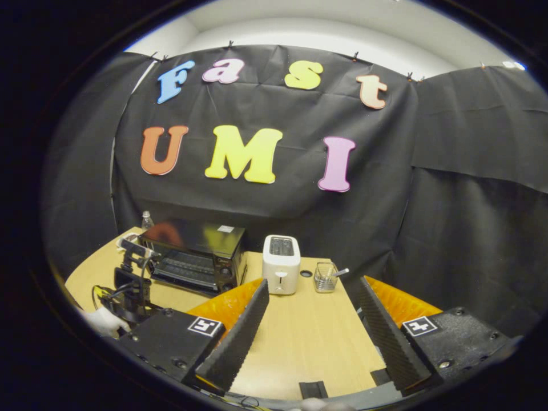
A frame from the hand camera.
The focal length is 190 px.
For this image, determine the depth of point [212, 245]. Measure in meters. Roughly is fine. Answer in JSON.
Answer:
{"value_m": 0.50}
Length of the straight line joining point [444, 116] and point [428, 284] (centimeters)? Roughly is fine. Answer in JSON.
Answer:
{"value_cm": 98}
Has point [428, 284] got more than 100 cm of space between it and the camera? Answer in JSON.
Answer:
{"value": false}
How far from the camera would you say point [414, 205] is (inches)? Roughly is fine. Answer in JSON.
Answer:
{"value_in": 30}
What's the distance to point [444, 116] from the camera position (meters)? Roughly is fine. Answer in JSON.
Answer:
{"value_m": 0.52}
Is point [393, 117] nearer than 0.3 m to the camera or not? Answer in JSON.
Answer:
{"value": false}
